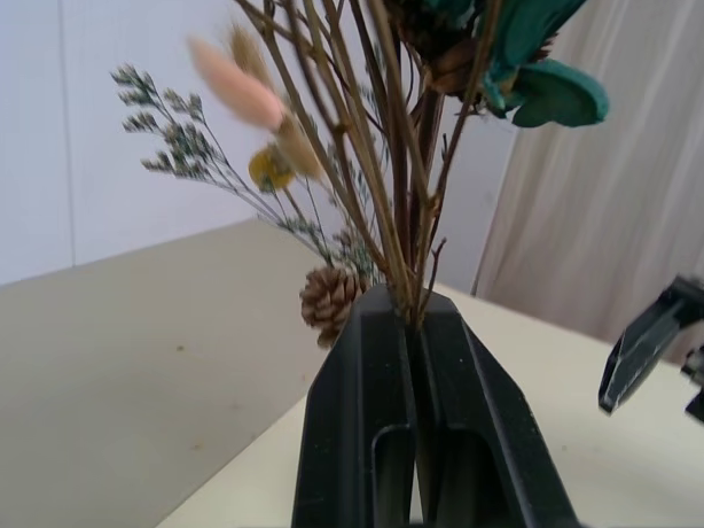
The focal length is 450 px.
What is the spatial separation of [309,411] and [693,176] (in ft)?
4.772

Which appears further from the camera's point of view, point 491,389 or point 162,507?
point 162,507

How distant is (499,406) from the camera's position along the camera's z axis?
0.065 m

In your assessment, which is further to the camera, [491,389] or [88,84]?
[88,84]

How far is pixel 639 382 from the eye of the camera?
0.178 meters

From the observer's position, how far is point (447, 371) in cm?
6.8

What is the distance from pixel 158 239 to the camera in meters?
0.675

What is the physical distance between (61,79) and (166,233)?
246mm

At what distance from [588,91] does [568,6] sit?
16 mm

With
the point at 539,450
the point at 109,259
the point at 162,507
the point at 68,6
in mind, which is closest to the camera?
the point at 539,450

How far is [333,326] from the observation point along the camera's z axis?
199 mm

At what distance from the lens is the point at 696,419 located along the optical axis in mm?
207

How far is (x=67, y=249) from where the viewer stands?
56.4 cm

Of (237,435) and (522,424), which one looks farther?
(237,435)

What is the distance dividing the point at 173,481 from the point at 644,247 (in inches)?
53.38

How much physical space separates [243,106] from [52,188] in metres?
0.475

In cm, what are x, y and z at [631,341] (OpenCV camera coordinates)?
(11.4, 3.2, 18.3)

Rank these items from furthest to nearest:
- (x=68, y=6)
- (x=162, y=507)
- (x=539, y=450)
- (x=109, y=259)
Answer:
(x=109, y=259)
(x=68, y=6)
(x=162, y=507)
(x=539, y=450)

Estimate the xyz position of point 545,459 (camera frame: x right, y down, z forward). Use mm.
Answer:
(26, 27, 61)

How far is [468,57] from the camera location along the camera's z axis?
0.080 meters

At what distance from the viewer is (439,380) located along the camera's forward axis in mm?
66

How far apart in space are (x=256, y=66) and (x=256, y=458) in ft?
1.022

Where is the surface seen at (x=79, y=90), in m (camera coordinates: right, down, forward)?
(-0.319, -0.204, 0.521)
